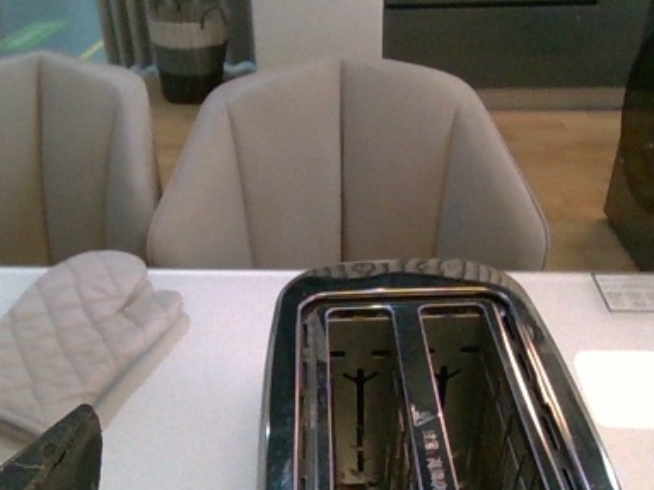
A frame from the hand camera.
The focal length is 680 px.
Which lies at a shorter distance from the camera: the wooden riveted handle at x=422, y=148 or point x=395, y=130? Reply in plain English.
I don't see a wooden riveted handle.
